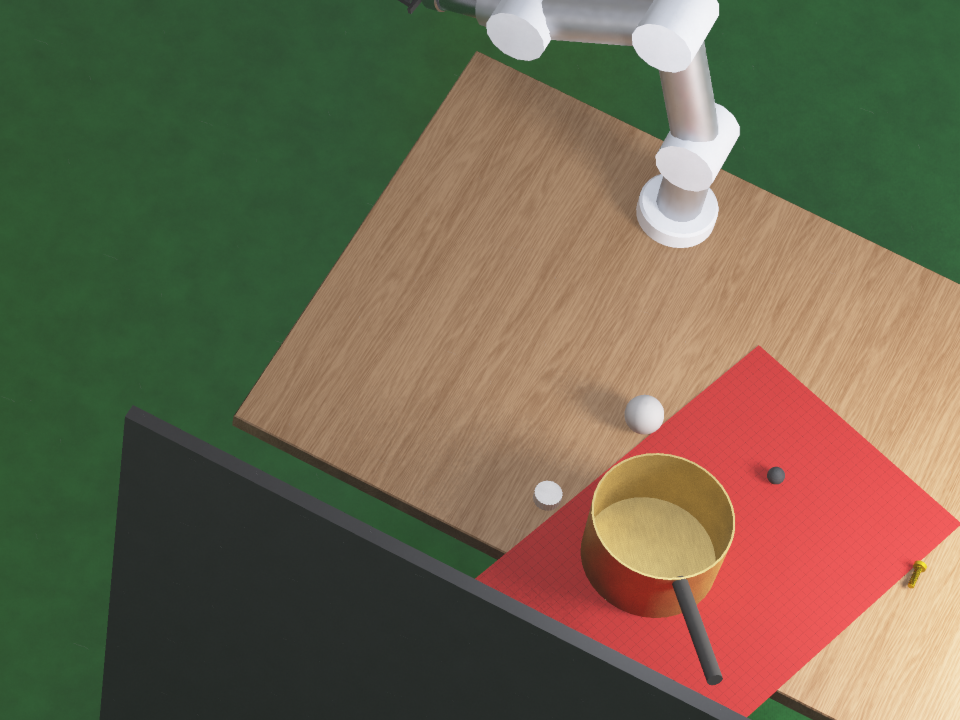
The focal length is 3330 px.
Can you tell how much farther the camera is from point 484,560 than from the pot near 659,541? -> 77 cm more distance.
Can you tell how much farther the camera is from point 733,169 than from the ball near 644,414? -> 122 cm more distance.
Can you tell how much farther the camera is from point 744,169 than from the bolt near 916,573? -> 126 cm more distance.
